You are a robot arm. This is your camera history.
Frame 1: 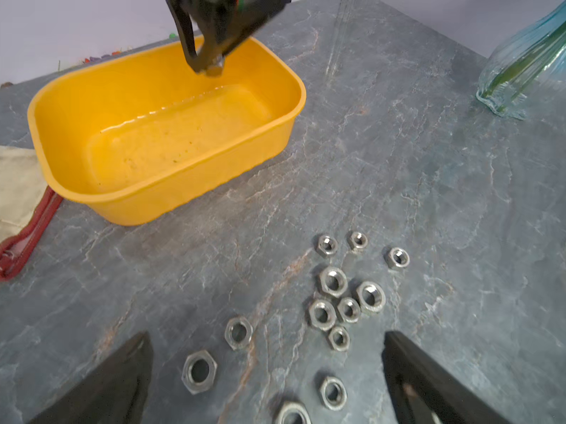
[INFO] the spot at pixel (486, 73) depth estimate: 37.5 cm.
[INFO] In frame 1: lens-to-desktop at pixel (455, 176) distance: 31.1 cm.
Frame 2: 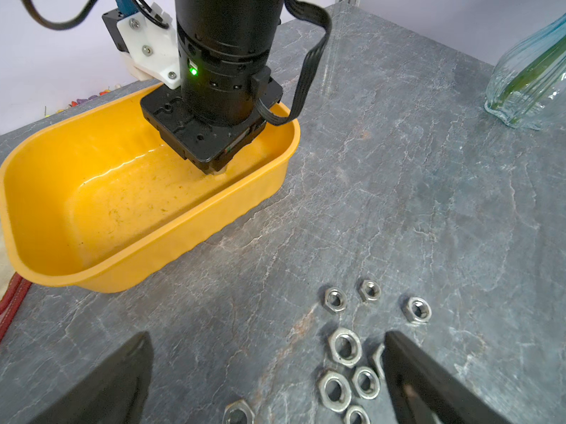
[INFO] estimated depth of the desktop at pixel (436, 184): 29.3 cm.
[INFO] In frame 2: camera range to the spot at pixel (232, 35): 11.3 cm.
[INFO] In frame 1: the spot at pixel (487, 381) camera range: 20.5 cm.
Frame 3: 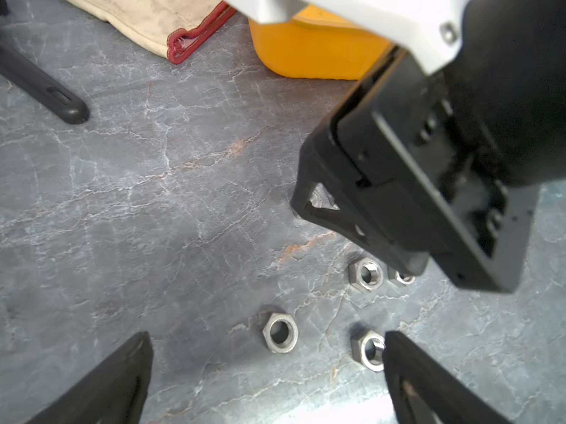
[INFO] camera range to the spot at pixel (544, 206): 29.0 cm.
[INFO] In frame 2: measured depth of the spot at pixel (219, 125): 16.7 cm.
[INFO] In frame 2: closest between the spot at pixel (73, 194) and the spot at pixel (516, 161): The spot at pixel (73, 194).
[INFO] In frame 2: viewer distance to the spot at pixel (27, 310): 18.9 cm.
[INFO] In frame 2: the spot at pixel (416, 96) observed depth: 38.2 cm.
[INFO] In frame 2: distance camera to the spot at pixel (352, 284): 22.5 cm.
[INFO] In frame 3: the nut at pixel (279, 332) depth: 17.7 cm.
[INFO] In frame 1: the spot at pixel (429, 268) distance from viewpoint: 24.6 cm.
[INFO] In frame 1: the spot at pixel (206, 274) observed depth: 21.4 cm.
